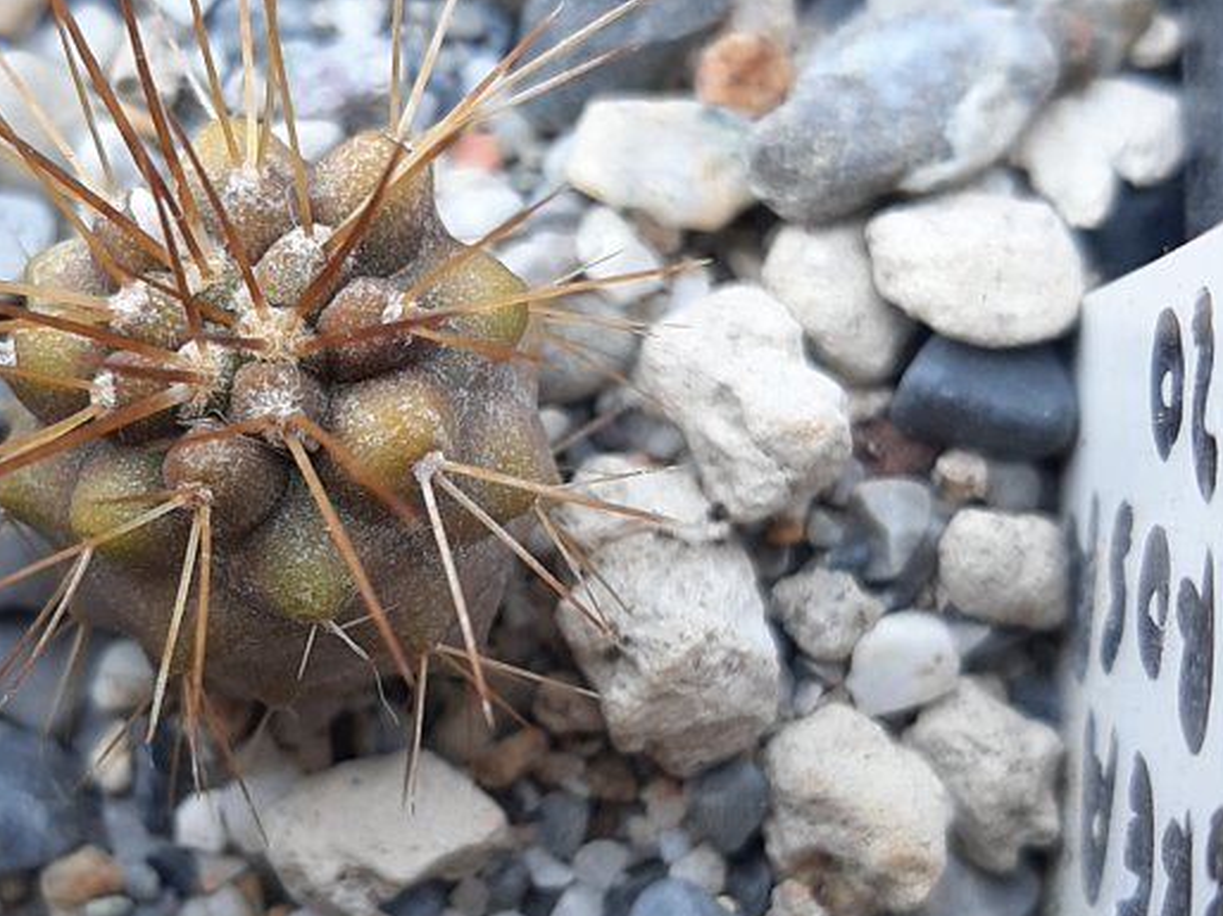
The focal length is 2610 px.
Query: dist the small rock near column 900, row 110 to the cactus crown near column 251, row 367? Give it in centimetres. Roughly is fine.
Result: 3
